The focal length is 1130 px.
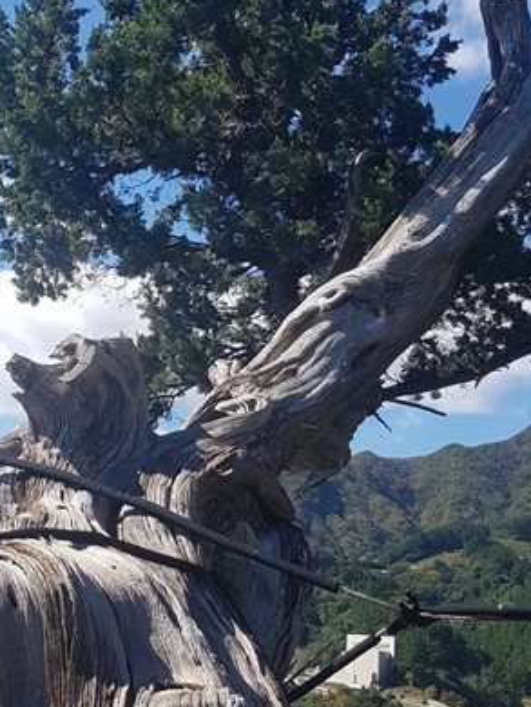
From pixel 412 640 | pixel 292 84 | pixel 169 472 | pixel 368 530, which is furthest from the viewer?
pixel 368 530

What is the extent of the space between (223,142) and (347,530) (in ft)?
230

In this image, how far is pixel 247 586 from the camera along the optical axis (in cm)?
369

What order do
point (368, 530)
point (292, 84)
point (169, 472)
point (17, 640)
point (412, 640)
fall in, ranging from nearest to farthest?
point (17, 640) < point (169, 472) < point (292, 84) < point (412, 640) < point (368, 530)

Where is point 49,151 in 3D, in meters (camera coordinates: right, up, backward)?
(-1.40, 1.31, -7.19)

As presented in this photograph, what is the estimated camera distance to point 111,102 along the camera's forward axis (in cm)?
702

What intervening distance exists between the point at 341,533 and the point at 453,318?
66078 mm

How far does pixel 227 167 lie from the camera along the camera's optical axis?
6.94 m

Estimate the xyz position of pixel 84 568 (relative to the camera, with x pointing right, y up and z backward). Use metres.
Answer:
(-0.49, -0.58, -3.01)

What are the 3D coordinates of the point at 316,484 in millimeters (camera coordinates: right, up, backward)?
(217, -579, -5044)

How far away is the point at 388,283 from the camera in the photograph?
472cm

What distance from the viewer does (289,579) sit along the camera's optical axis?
13.1ft

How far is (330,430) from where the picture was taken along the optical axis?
4.55 metres

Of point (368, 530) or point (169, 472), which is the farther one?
point (368, 530)

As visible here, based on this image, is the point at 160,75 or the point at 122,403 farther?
the point at 160,75

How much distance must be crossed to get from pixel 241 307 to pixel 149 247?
2.69ft

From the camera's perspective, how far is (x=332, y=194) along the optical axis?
6.68 meters

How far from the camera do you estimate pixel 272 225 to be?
659 centimetres

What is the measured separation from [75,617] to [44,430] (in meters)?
1.24

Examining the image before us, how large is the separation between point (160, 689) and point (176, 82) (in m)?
4.90

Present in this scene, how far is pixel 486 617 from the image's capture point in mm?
2435

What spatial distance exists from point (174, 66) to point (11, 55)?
1464mm

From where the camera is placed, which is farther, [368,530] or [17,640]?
[368,530]
